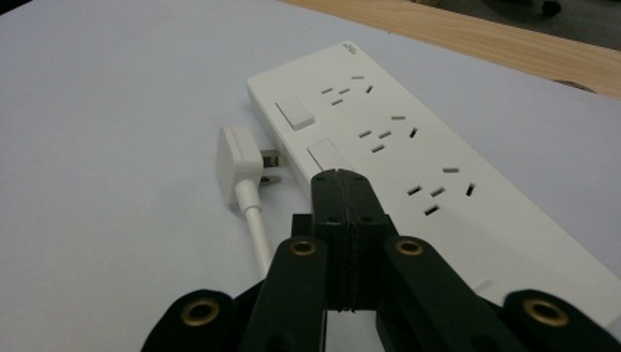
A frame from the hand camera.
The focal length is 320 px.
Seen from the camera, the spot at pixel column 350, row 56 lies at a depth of 22.5 centimetres.
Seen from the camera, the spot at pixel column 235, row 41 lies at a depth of 29.7 centimetres.
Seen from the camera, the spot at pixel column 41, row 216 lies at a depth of 19.9 centimetres.
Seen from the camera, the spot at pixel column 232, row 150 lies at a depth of 16.7 centimetres.
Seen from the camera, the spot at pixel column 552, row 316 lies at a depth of 5.6 centimetres.
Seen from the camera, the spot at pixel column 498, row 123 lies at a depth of 21.2 centimetres.
